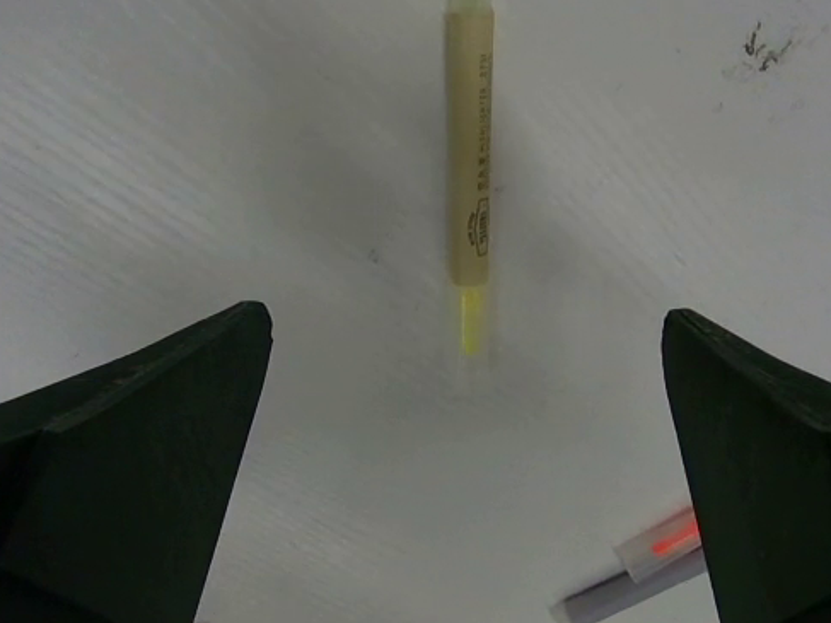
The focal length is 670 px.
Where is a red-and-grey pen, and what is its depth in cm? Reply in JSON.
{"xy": [630, 584], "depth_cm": 26.8}
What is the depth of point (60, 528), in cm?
7.7
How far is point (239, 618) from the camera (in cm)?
23.9
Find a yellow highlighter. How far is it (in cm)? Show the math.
Pixel: (471, 164)
Endpoints: (447, 171), (490, 171)
Size in pixels = 490 − 447 = 43 px
Actual size ≈ 1.2 cm
Depth = focal length × actual size ÷ size in pixels = 670 × 1.2 ÷ 43 = 18.7 cm
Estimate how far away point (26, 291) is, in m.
0.178
